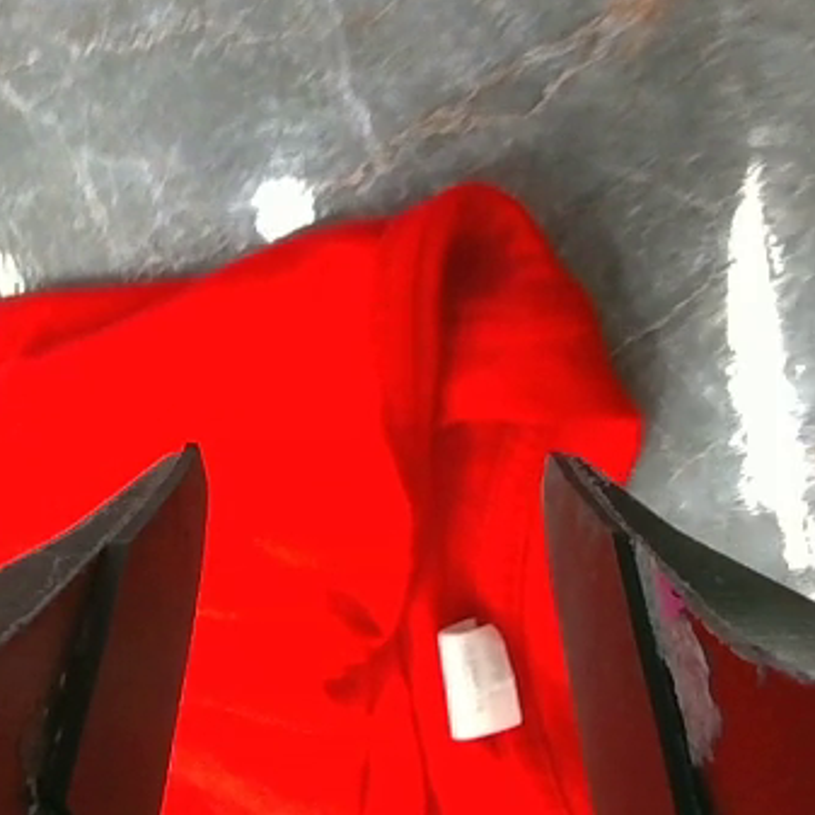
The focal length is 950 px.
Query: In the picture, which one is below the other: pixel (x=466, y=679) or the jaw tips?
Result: In the picture, pixel (x=466, y=679) is below the jaw tips.
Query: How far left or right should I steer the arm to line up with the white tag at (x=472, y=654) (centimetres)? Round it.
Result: Approximately 2 centimetres right.
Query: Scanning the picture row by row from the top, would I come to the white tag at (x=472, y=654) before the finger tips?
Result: No.
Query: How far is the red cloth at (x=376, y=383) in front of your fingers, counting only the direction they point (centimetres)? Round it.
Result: Something like 4 centimetres.
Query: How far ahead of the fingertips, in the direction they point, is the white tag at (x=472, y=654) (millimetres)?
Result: Around 7 millimetres to go.
